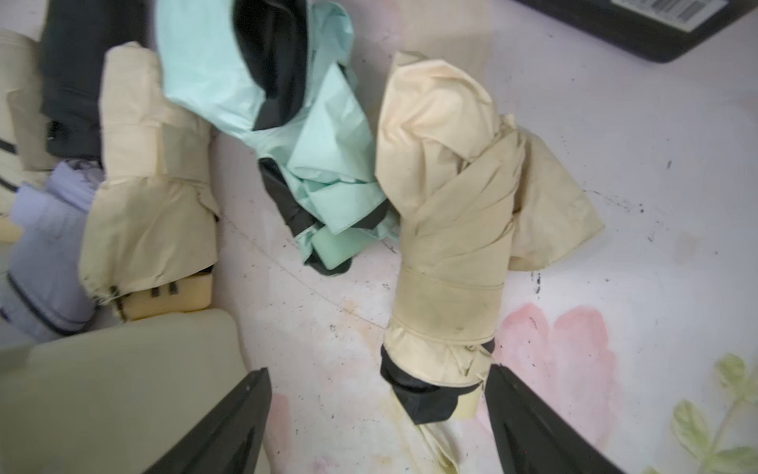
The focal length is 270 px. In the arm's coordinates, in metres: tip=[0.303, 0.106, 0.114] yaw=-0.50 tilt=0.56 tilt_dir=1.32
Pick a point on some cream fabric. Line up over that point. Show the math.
Cream fabric: pixel (148, 242)
Spot straight below the gripper: (391, 338)
Error right in the picture ≈ -0.149 m
Error up in the picture ≈ 0.049 m
Picture right, in the arm's axes = (cos(yaw), sin(yaw)) = (cos(-0.50), sin(-0.50)) = (0.878, -0.479)
Picture up, in the arm's axes = (-sin(yaw), cos(yaw)) = (0.479, 0.878)
Move = error right * picture right + error up * picture up = -0.149 * (0.878, -0.479) + 0.049 * (0.479, 0.878) = (-0.107, 0.114) m
New position = tip + move = (0.303, 0.106) + (-0.107, 0.114) = (0.196, 0.220) m
Distance to move = sqrt((-0.107)^2 + 0.114^2) = 0.156 m
Lined up before moving (within 0.02 m)? 0.156 >= 0.02, so no
